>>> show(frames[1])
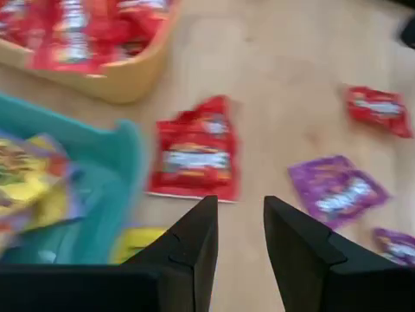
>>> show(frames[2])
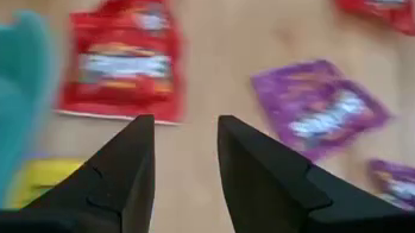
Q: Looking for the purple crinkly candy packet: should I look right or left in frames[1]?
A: right
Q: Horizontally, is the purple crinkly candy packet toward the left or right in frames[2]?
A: right
